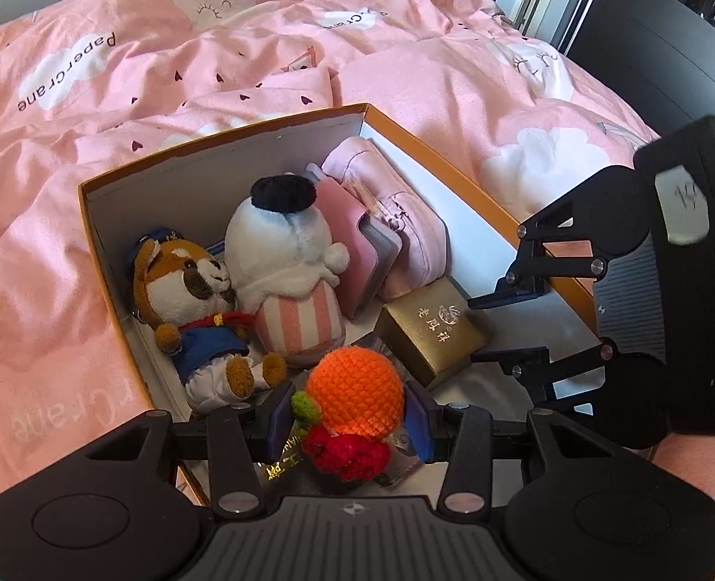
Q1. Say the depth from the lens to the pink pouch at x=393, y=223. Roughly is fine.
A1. roughly 240 mm

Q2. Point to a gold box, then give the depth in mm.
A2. x=429, y=331, 236 mm

